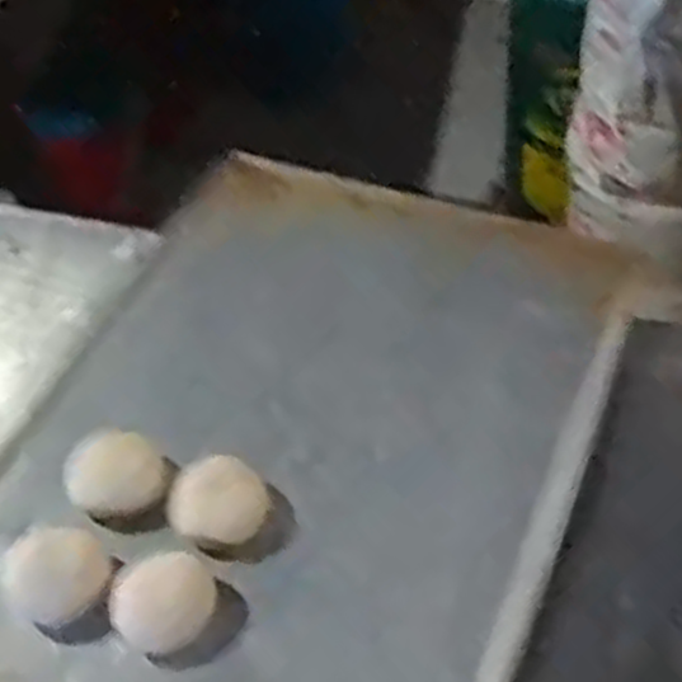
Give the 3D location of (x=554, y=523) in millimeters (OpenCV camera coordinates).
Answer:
(122, 105, 572)

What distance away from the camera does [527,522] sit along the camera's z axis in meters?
0.571

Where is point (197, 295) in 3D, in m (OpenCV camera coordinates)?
(-0.096, -0.031, 0.703)

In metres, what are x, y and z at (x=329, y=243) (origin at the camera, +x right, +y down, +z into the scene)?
(-0.007, -0.068, 0.712)

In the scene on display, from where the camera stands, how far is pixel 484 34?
96.67 inches

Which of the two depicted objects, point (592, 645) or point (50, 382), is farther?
point (50, 382)

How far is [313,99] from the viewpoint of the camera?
98.98 inches

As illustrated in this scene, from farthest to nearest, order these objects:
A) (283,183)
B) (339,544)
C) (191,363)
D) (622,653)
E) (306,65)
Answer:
(306,65)
(283,183)
(191,363)
(339,544)
(622,653)

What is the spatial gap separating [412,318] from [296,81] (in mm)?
1938

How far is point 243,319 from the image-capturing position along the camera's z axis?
0.685m

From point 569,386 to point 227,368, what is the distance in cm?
21.8

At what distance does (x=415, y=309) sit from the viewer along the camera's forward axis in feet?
2.203

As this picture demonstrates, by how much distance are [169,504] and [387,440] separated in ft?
0.441

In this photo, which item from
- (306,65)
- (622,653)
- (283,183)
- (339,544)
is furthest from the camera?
(306,65)

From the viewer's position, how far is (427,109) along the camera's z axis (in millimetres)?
2534

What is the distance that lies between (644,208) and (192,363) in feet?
3.216

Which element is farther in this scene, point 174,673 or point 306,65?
point 306,65

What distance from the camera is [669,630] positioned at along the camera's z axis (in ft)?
1.727

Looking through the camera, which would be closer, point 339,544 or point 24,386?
point 339,544

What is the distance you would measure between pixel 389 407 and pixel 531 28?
47.76 inches

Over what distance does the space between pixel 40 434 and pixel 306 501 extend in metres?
0.173

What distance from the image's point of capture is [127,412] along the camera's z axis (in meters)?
0.646

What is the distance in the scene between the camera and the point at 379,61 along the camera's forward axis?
250.9 centimetres
